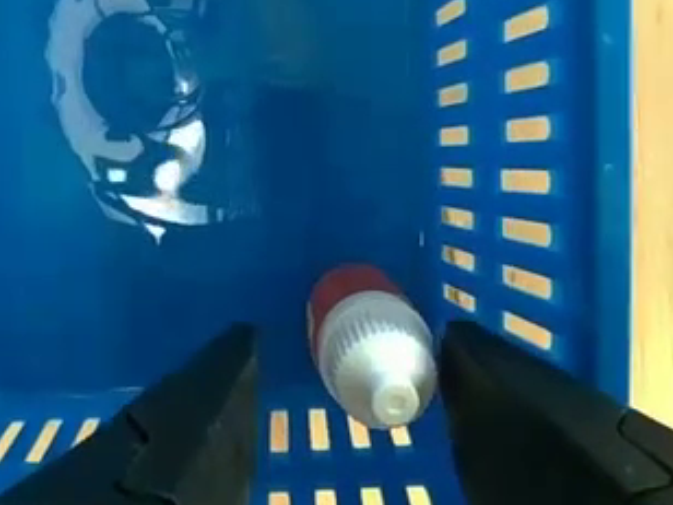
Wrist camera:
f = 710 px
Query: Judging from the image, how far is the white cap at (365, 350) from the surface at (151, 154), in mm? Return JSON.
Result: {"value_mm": 63}
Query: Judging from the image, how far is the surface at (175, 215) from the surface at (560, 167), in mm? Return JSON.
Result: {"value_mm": 74}
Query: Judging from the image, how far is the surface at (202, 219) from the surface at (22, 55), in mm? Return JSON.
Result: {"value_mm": 46}
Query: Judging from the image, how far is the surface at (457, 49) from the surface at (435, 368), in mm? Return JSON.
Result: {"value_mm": 56}
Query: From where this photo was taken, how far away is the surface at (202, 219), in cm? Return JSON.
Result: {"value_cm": 13.5}
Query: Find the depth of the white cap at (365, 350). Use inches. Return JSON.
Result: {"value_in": 3.8}
